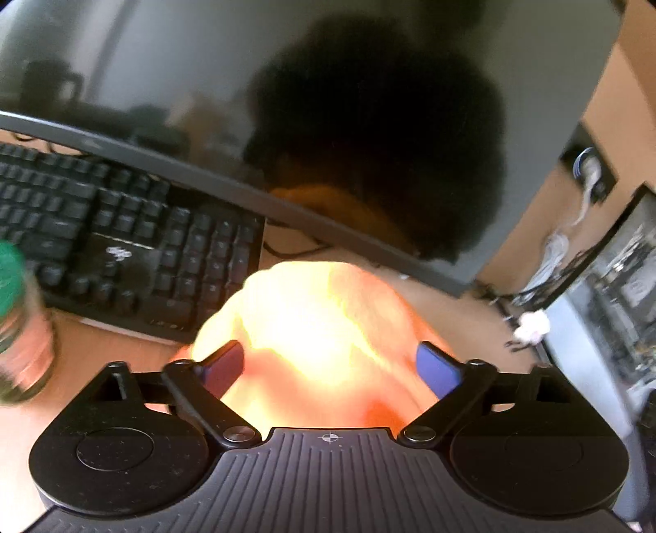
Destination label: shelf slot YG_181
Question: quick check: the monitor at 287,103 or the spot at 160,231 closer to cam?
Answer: The monitor at 287,103.

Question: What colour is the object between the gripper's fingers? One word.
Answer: Orange

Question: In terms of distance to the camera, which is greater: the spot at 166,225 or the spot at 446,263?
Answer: The spot at 446,263.

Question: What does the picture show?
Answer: A black two-fingered gripper is around a brightly glowing, orange-white object on a wooden desk, with a keyboard, a dark screen and a green-lidded jar nearby.

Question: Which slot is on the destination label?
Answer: Shelf slot YG_181

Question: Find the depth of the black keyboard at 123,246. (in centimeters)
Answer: About 19 cm.

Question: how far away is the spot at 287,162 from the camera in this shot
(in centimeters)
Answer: About 19 cm.

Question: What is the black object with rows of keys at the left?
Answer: It is a computer keyboard.

